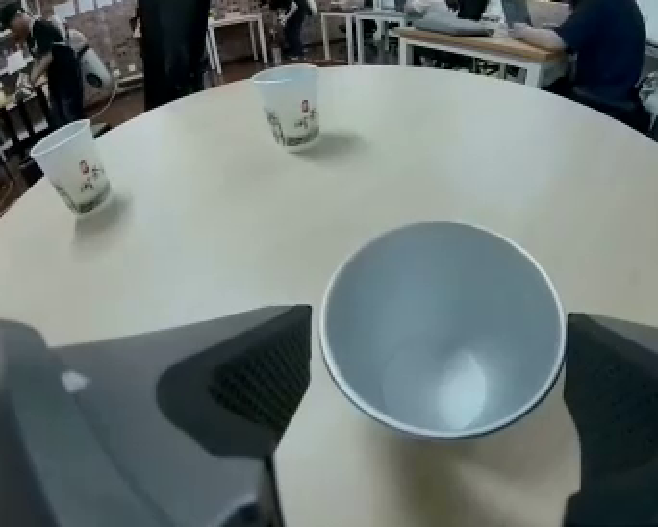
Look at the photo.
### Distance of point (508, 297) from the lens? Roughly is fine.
9 cm.

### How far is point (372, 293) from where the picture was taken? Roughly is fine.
11 cm.

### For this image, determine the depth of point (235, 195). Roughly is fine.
29 cm.

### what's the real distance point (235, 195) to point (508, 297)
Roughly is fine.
26 cm.

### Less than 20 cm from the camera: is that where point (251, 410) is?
Yes.

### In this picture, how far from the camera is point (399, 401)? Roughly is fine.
12 cm.

